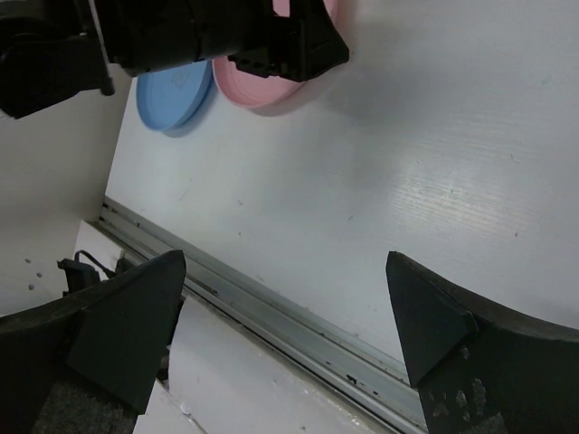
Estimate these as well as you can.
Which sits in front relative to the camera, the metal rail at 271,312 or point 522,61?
point 522,61

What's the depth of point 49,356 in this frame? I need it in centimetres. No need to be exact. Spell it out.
seven centimetres

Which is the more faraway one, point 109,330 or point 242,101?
point 242,101

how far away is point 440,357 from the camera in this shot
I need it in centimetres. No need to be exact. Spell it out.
nine centimetres

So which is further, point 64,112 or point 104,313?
point 64,112

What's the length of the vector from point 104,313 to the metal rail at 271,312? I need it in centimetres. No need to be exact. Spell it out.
thirty-four centimetres

